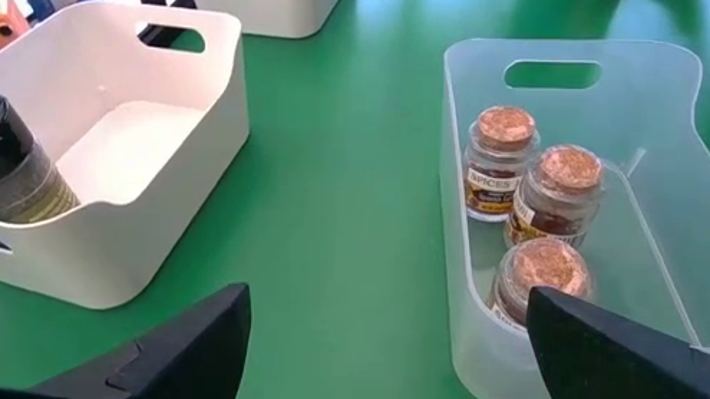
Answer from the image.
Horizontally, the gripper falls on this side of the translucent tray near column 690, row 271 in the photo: left
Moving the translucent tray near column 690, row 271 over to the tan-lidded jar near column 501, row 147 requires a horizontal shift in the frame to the left.
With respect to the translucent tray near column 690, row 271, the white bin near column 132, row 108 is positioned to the left in the frame.
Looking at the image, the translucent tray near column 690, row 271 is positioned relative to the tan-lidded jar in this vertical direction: down.
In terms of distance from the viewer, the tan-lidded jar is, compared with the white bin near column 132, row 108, closer.
